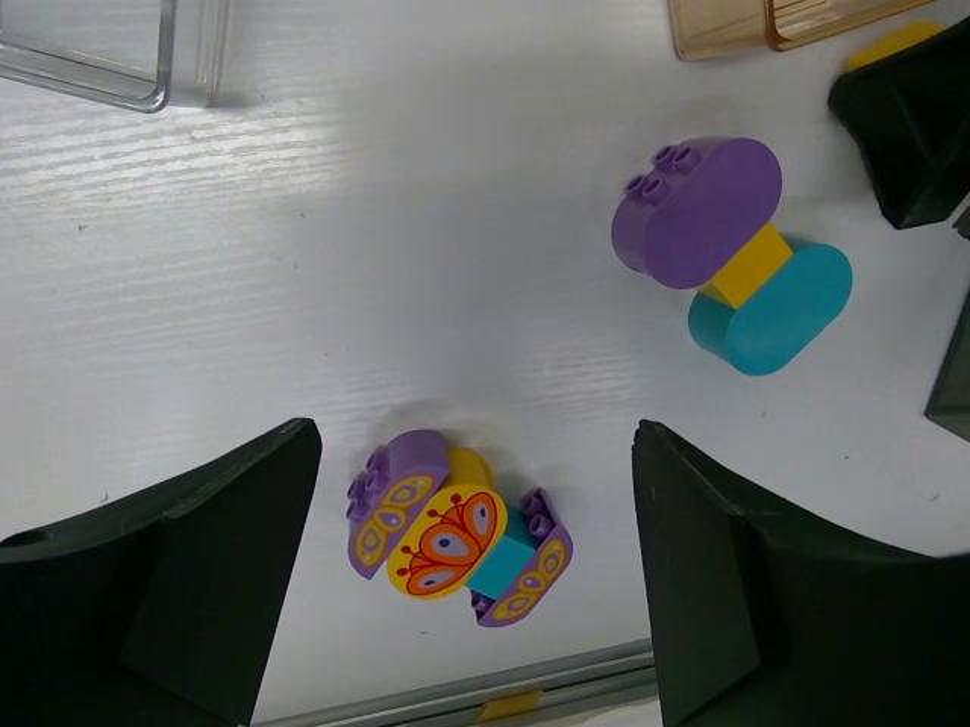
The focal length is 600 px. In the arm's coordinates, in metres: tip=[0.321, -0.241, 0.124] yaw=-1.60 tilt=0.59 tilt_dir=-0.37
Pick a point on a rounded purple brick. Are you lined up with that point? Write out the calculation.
Rounded purple brick: pixel (708, 196)
Where the gripper would land: (416, 325)
Offset right in the picture ≈ 0.107 m
Offset up in the picture ≈ 0.053 m
Picture right, in the arm's axes = (cos(yaw), sin(yaw)) = (cos(-1.60), sin(-1.60)) = (-0.029, -1.000)
Picture up, in the arm's axes = (-sin(yaw), cos(yaw)) = (1.000, -0.029)
Move = offset right × picture right + offset up × picture up = 0.107 × (-0.029, -1.000) + 0.053 × (1.000, -0.029) = (0.050, -0.109) m
New position = tip + move = (0.321, -0.241) + (0.050, -0.109) = (0.371, -0.350) m
Distance to move = √(0.050² + (-0.109)²) = 0.120 m
Lined up (within 0.02 m)? 0.120 ≥ 0.02, so no
